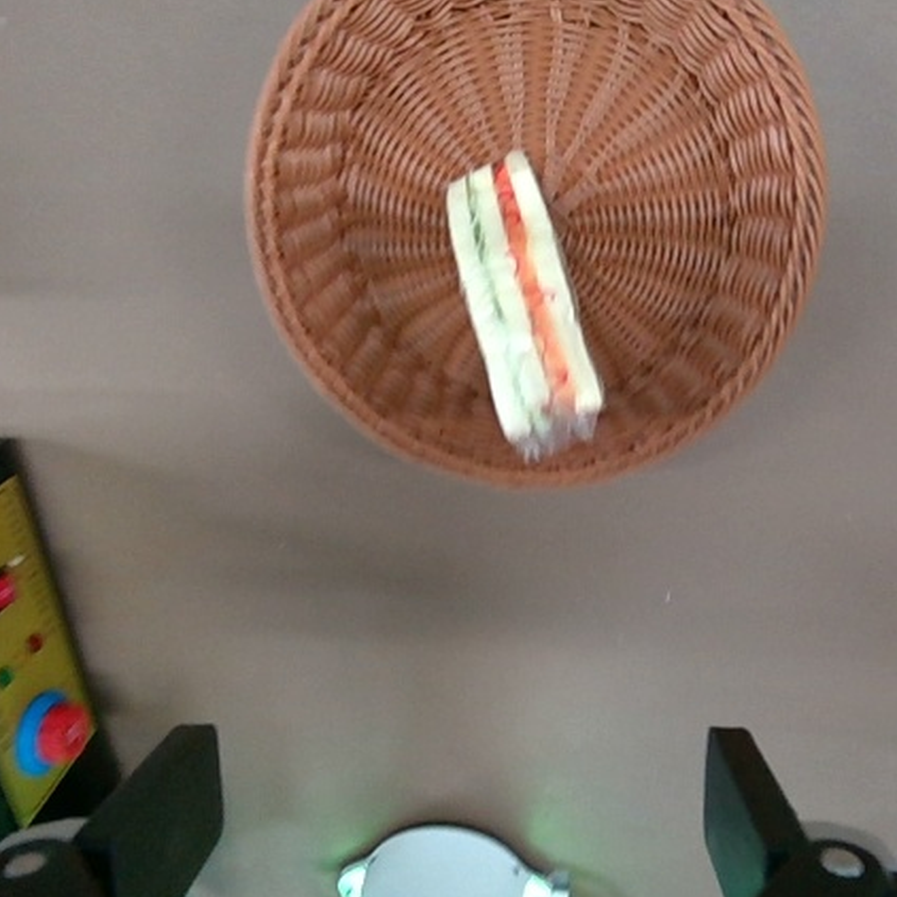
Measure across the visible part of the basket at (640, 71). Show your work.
True span ≈ 29.2 cm
Edges: (249, 219), (821, 219)
Span in the image = 821 - 249 = 572 px
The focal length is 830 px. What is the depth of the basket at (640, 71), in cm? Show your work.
Distance = focal length · true span / span in the image = 830 · 29.2 / 572 = 42.4 cm
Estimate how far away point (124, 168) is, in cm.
47.0
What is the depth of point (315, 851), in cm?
72.7
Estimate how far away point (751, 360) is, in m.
0.45
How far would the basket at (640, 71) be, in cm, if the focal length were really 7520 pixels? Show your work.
Distance = focal length · true span / span in the image = 7520 · 29.2 / 572 = 383.9 cm
